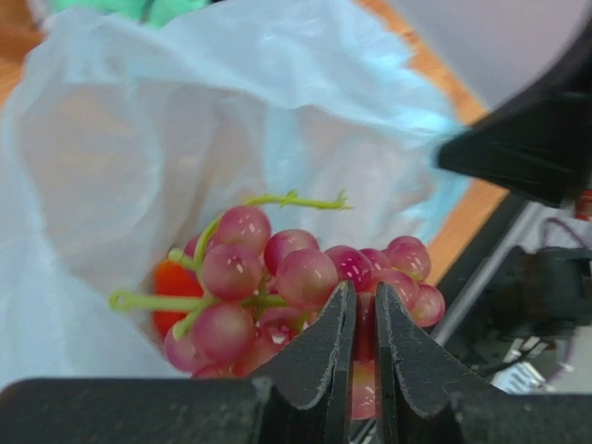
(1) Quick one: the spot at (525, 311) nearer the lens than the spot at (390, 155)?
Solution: No.
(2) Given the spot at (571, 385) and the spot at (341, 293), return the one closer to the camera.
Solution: spot at (341, 293)
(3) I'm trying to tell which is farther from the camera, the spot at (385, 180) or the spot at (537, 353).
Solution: spot at (537, 353)
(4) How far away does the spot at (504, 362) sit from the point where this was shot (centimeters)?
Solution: 51.7
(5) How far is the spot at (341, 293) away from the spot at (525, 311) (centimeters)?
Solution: 39.4
